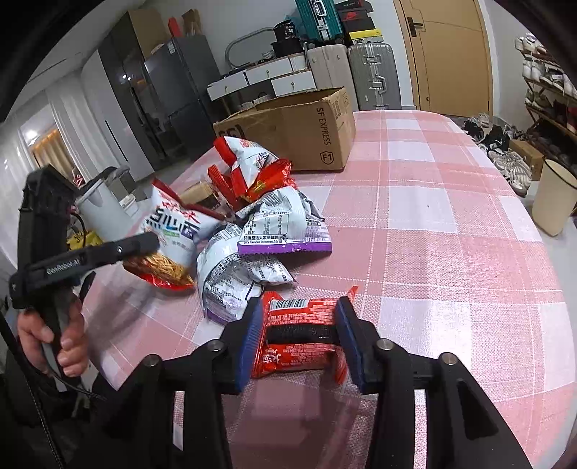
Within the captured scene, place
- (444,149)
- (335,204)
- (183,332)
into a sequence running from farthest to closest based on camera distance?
(444,149)
(335,204)
(183,332)

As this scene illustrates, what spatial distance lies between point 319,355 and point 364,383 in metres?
0.062

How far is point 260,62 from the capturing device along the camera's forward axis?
1607 mm

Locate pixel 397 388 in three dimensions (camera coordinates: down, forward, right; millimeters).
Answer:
(43, 54, 31)

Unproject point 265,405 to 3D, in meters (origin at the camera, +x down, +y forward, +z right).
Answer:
(0.115, 0.132, -0.024)

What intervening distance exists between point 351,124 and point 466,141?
0.260 m

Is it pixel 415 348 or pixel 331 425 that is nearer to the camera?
pixel 331 425

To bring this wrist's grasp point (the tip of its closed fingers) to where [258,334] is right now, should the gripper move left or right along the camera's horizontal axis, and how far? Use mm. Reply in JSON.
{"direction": "left", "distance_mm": 21}

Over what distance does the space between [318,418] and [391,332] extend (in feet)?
0.273

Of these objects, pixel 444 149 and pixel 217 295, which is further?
pixel 444 149

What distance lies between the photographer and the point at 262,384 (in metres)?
0.145

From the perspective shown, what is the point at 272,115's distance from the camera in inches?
11.11

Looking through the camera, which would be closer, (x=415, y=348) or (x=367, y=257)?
(x=415, y=348)

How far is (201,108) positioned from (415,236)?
2.646 meters

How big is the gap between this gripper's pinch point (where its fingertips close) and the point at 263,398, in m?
0.080

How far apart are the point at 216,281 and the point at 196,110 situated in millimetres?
2656

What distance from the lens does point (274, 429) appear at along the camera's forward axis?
11.7 centimetres

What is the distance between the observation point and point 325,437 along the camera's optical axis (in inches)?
4.21

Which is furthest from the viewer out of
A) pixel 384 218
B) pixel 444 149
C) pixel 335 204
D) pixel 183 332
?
pixel 444 149

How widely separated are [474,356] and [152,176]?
13.043 ft

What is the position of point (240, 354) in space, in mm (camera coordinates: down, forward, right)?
(40, 75, -22)

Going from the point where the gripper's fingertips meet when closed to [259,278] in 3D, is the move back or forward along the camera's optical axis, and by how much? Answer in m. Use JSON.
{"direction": "forward", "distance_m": 0.057}

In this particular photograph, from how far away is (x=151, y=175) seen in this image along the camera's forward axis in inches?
114.22

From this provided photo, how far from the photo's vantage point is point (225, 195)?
9.56 inches

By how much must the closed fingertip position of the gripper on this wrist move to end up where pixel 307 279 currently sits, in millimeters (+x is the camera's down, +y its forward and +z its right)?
(-9, 76, 7)

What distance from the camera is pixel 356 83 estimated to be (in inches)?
60.63

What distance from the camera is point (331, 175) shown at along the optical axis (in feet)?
1.069
